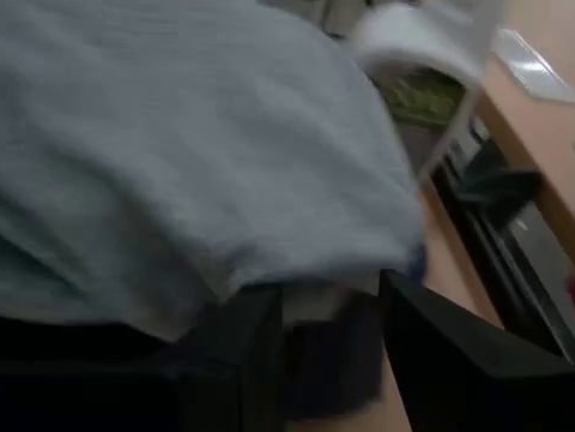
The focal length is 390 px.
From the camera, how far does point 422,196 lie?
1.158 ft

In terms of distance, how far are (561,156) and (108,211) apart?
42.9 cm

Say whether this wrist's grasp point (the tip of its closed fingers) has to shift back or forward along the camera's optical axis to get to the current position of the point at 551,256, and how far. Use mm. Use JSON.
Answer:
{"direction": "forward", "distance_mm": 208}

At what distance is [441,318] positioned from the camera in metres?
0.07

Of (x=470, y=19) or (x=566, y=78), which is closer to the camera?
(x=470, y=19)

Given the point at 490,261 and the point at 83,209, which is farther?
the point at 490,261

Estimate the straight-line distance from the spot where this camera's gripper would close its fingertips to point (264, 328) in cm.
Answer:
3.7

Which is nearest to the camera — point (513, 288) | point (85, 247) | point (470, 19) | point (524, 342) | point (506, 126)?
point (524, 342)

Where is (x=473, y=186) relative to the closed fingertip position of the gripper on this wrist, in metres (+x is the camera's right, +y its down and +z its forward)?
(0.151, -0.045, 0.228)

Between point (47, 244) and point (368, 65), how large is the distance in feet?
0.72

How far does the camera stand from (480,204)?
337 mm

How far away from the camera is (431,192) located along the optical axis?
0.36m

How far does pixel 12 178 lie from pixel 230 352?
0.09 m

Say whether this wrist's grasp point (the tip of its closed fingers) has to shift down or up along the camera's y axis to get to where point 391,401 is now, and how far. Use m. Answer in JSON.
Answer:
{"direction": "down", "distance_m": 0.093}

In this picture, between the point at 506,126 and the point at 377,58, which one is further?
the point at 506,126

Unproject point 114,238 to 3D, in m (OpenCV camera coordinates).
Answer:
(-0.048, 0.006, 0.110)

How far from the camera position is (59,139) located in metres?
0.11

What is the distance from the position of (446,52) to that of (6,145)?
0.24 m

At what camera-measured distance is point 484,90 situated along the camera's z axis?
44.1cm

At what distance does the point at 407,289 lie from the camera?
8.9 cm

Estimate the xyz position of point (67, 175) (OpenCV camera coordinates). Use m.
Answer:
(-0.061, -0.011, 0.109)

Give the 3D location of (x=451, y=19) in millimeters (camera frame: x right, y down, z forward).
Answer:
(100, -120, 235)

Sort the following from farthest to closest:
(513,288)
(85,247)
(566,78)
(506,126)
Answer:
1. (566,78)
2. (506,126)
3. (513,288)
4. (85,247)

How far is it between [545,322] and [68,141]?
12.18 inches

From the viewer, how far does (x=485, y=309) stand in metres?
0.29

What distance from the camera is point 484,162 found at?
1.259 feet

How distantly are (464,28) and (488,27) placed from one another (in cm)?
1.3
